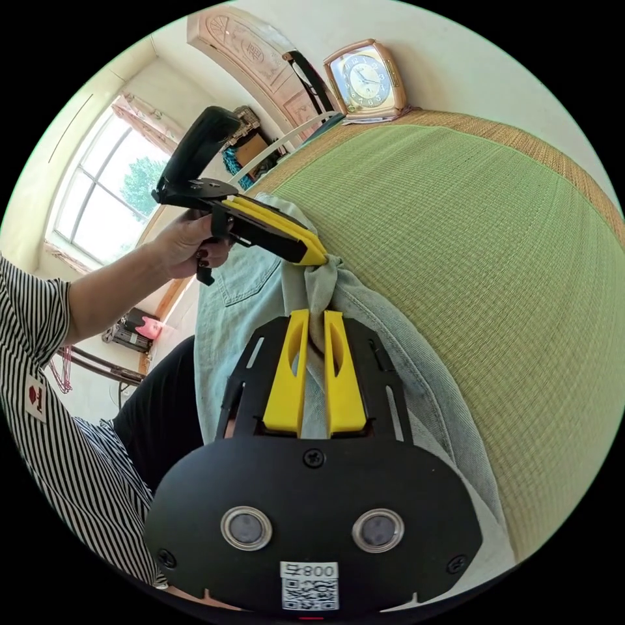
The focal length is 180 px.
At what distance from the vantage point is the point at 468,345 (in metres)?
0.116

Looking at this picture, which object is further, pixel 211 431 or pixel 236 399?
pixel 211 431

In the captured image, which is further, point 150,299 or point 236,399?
point 150,299

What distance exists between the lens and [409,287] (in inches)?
6.40

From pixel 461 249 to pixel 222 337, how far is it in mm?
324

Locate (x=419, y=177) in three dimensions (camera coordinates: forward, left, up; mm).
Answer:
(208, -174, 223)

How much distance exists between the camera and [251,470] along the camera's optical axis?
0.133 feet

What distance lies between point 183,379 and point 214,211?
10.71 inches

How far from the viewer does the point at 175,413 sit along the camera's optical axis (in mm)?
233

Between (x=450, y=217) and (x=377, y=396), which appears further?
(x=450, y=217)

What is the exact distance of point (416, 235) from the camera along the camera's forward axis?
178 millimetres

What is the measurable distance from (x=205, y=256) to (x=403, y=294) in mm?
211

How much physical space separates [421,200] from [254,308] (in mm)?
279

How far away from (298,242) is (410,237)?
0.132m

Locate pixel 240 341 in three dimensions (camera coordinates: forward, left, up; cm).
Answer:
(23.3, 9.2, -3.1)

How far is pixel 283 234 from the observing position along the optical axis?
5.90 inches

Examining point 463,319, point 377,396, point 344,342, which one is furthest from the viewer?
point 463,319

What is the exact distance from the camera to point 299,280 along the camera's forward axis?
0.183 meters

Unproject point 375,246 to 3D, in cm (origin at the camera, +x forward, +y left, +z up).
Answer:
(20.3, -7.9, 8.6)

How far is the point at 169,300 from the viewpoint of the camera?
2.572m

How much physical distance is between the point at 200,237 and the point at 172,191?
6.0cm

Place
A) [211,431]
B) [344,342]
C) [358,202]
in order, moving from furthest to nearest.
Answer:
[358,202] > [211,431] > [344,342]

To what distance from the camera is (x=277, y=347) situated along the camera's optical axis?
89 millimetres
